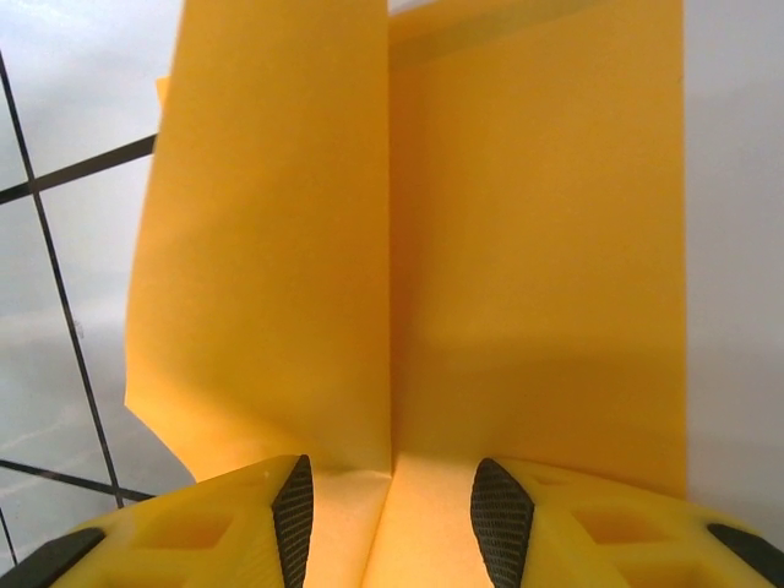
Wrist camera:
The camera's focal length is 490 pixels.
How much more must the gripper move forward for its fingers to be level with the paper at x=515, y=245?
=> 0.7 cm
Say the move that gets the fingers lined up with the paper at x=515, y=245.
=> right: 1.8 cm, up: 4.5 cm
